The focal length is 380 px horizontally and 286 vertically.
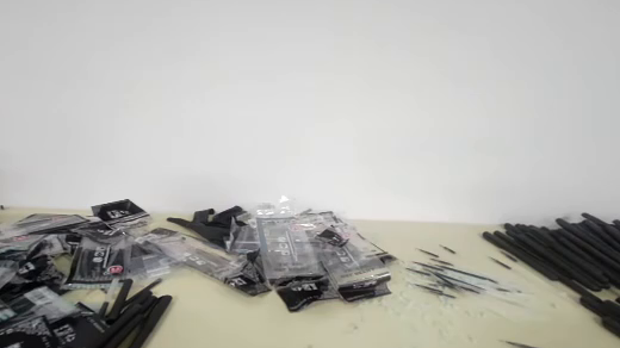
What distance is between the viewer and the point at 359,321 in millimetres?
390

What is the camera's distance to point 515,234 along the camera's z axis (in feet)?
2.000

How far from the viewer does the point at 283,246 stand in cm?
47.5

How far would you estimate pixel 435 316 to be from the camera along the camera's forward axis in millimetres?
408

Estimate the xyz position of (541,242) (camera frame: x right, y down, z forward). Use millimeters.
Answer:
(340, 136, 577)

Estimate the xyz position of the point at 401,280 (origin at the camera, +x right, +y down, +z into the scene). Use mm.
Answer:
(111, 177, 468)

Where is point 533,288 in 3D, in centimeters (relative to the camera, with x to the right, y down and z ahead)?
(27.2, 18.9, 47.6)

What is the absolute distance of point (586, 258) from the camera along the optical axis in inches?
20.96

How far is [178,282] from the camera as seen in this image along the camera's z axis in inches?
16.57

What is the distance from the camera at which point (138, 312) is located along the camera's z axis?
14.12 inches

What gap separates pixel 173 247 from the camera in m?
0.481

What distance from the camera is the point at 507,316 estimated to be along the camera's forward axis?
0.419 metres
